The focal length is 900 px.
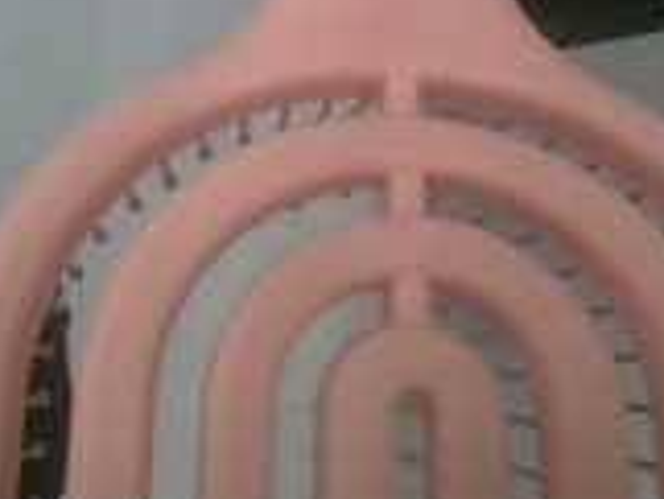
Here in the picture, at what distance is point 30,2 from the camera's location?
18.7 centimetres

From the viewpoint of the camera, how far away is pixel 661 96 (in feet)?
0.621

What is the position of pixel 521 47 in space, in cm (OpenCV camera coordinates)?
(1.6, -1.7, 7.7)

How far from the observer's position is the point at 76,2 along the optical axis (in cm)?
18.7

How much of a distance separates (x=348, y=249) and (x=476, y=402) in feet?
0.049

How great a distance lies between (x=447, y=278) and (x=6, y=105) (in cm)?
14.1

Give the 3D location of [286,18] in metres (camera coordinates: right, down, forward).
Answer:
(-0.004, -0.019, 0.076)

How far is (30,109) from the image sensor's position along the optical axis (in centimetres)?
18.3

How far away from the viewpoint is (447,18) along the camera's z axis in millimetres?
77

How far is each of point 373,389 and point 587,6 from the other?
0.065 m

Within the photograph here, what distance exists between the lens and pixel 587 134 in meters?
0.076

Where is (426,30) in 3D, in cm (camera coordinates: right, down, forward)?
(0.8, -1.8, 7.6)

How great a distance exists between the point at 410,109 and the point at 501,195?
0.010 meters

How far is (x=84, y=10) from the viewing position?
0.187 m

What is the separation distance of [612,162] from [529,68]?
1.1cm

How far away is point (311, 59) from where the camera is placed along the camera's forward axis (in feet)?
0.245

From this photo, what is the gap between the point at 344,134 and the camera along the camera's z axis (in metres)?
0.072
